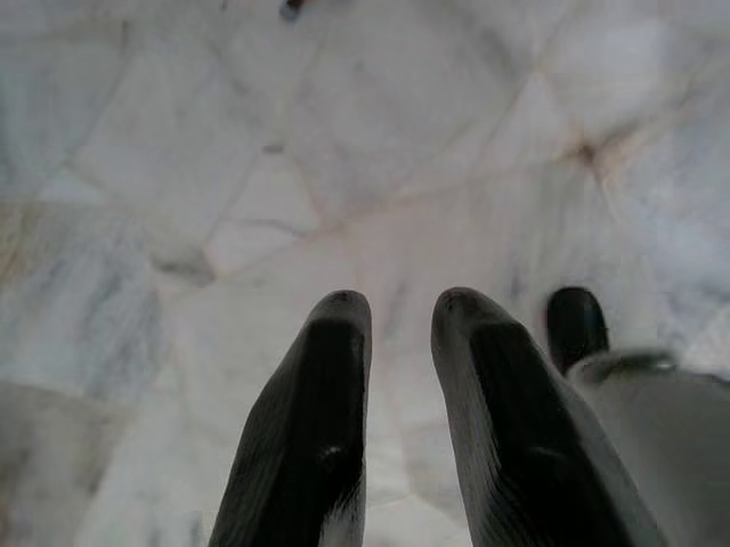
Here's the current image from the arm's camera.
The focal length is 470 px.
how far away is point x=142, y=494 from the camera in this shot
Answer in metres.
about 0.804 metres

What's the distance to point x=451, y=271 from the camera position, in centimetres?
about 67.5 centimetres

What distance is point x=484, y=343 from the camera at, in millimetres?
about 71 millimetres

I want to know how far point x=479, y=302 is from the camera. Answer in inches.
about 3.4 inches

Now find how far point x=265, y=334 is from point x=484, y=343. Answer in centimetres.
about 70.5 centimetres

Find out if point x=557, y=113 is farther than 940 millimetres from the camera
no

